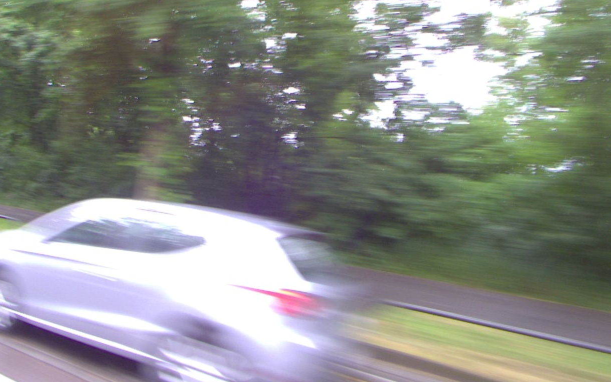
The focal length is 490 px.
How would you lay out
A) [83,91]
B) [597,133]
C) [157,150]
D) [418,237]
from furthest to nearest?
[83,91]
[418,237]
[597,133]
[157,150]

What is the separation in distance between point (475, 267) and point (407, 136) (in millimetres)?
3895

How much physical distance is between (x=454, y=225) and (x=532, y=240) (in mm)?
1695

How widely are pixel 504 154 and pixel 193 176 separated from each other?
929 centimetres

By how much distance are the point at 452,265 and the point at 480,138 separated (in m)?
4.28

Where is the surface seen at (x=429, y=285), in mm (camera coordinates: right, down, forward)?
(2431, 1807, 10091)

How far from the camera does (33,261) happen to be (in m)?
4.25

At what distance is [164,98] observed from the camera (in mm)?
8481

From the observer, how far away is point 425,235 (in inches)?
489

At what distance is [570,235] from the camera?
1063 cm

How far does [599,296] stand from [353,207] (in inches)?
211

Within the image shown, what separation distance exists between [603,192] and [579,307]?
210 centimetres

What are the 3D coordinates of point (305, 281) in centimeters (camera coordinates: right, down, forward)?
(0, 63, 358)

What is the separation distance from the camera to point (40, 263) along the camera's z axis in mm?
4211

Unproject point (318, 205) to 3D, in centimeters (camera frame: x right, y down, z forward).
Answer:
(34, 39, 1390)

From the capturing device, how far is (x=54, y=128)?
2184 cm

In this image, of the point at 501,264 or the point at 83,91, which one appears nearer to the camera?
the point at 501,264

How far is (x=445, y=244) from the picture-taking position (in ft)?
40.0

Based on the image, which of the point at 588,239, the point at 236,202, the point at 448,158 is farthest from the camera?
the point at 236,202

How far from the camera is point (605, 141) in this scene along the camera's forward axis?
36.5 ft

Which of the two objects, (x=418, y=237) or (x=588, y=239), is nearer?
(x=588, y=239)

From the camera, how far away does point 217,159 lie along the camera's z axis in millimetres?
19260

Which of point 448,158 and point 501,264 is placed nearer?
point 501,264
